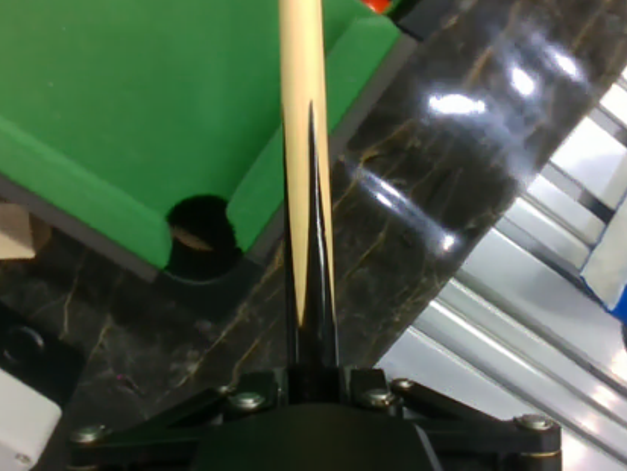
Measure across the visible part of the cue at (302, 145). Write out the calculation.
True size ≈ 1.0 cm
Opposite edges: (283, 146), (326, 144)
Size in pixels = √((326 − 283)² + (146 − 144)²) = 43 px
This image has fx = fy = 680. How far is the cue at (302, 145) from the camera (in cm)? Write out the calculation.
Distance = focal length × true size ÷ size in pixels = 680 × 1.0 ÷ 43 = 15.8 cm
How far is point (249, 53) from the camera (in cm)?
29.3
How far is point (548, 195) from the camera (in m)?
0.385
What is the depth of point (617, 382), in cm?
43.6
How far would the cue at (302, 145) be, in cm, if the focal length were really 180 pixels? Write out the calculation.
Distance = focal length × true size ÷ size in pixels = 180 × 1.0 ÷ 43 = 4.2 cm
